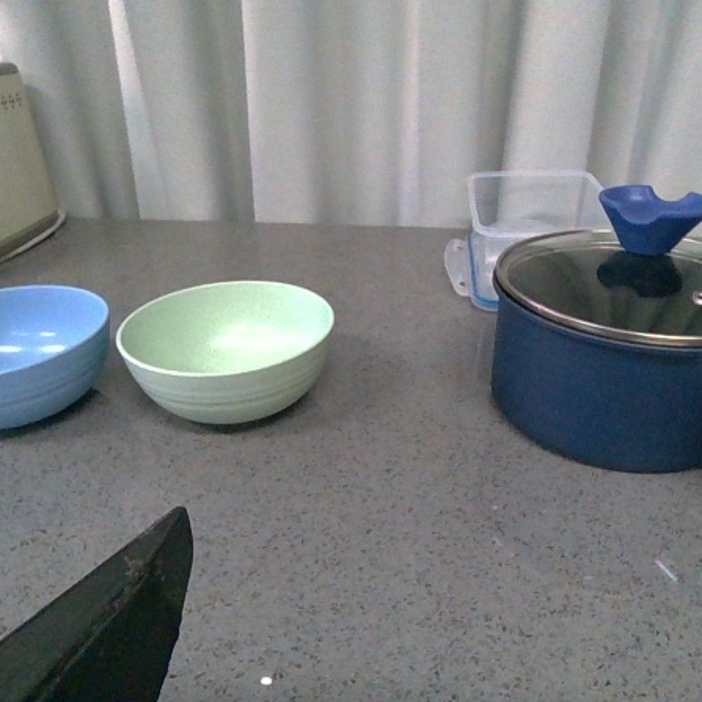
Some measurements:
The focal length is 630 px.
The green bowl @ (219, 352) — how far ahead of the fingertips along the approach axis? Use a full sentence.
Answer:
The gripper's remaining advance to be level with the green bowl @ (219, 352) is 325mm.
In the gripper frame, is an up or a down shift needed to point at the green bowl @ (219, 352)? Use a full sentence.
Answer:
For pointing at the green bowl @ (219, 352), the required vertical shift in the end effector's frame is down.
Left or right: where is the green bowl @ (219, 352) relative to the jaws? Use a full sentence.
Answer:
To center on the green bowl @ (219, 352), the arm must translate left.
